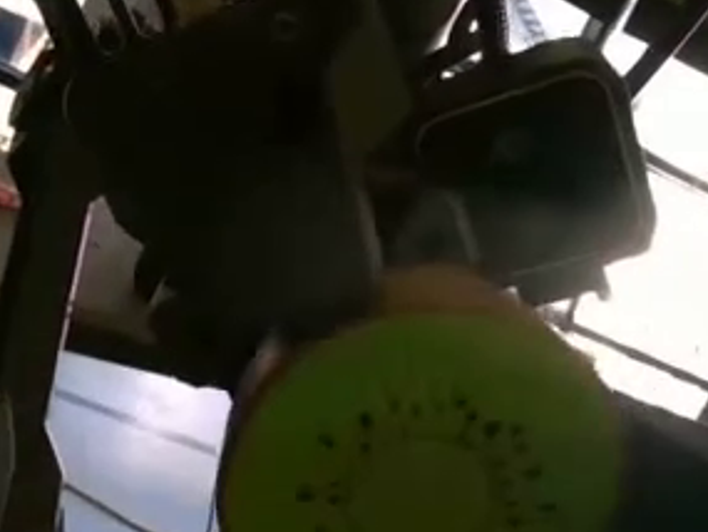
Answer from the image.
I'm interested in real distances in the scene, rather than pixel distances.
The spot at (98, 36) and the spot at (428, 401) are 10.3cm apart.
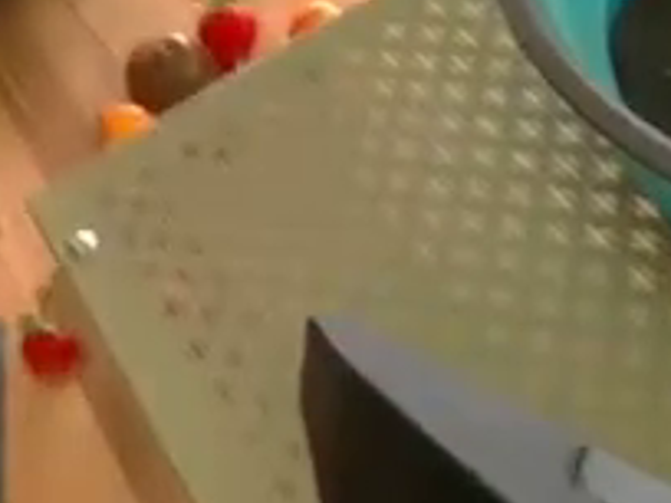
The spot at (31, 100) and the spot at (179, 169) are 25.8cm apart.
